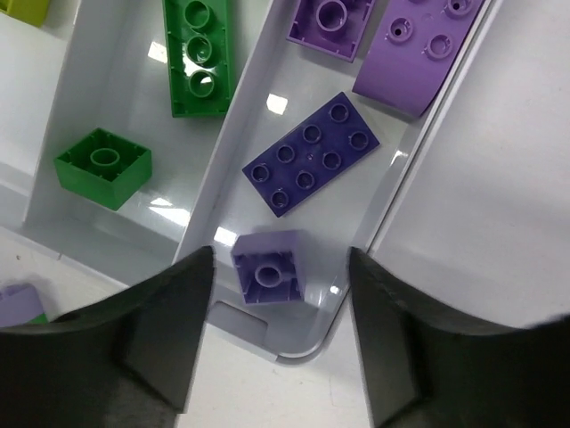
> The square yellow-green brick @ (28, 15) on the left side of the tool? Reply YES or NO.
YES
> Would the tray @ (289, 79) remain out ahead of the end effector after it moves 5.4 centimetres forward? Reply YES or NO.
YES
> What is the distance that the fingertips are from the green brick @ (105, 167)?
Approximately 9.8 centimetres
